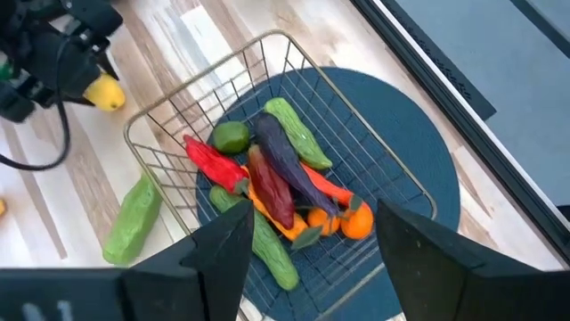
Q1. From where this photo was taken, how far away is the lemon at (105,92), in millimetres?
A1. 392 mm.

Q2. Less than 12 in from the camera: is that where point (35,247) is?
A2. No.

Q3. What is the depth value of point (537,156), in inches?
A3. 51.1 in.

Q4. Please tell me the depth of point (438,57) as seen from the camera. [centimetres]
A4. 79.1 cm.

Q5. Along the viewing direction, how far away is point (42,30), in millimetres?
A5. 313 mm.

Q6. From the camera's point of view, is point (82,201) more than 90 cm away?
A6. No.

